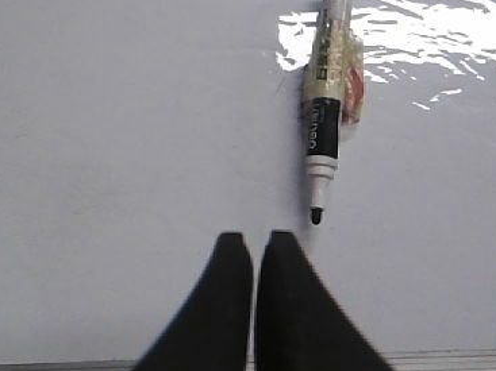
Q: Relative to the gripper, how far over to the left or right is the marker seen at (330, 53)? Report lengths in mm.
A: 39mm to the right.
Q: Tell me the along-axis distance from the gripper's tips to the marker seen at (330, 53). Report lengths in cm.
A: Around 20.2cm.
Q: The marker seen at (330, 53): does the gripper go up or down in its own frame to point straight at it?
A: Down.
